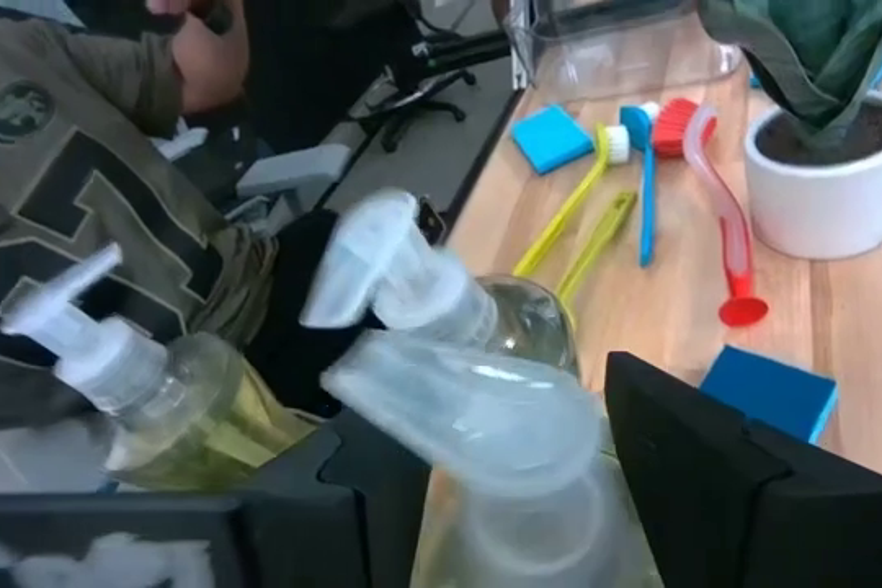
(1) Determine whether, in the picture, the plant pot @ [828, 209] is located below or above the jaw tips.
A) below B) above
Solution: B
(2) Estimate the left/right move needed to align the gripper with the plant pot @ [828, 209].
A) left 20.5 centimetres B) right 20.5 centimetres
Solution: B
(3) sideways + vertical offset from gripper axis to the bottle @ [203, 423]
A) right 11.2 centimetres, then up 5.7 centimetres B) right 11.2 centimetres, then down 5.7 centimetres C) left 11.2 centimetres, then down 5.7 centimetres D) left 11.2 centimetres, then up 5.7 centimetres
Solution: C
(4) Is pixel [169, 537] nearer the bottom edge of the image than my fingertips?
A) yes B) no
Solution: A
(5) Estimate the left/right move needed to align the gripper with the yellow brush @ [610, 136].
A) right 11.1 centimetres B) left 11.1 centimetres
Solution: A
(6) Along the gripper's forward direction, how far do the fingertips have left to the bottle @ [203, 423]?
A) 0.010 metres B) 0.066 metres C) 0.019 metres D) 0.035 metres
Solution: B
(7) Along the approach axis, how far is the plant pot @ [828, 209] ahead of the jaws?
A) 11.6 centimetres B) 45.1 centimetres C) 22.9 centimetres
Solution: C
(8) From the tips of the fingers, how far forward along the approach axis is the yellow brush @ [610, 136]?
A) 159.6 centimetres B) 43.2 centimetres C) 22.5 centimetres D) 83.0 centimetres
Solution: B
